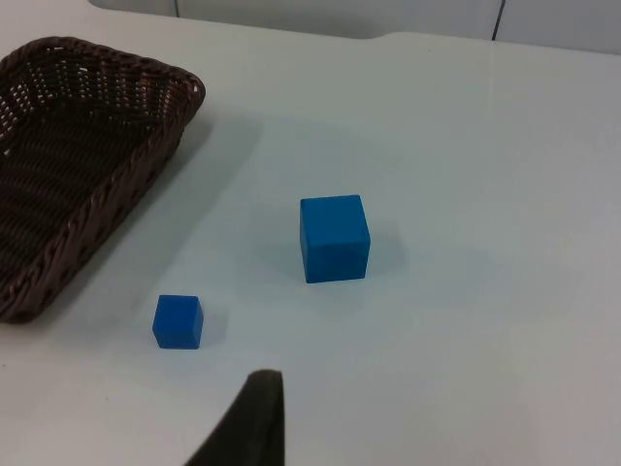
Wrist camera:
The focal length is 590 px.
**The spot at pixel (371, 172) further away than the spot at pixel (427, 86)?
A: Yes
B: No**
B

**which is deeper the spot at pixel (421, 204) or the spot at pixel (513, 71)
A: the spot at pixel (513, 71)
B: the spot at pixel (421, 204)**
A

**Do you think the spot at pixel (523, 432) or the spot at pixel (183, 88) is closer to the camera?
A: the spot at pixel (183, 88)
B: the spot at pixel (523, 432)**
B

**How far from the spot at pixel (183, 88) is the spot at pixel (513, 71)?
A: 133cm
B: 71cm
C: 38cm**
C

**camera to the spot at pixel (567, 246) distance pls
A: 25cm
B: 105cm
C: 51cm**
C

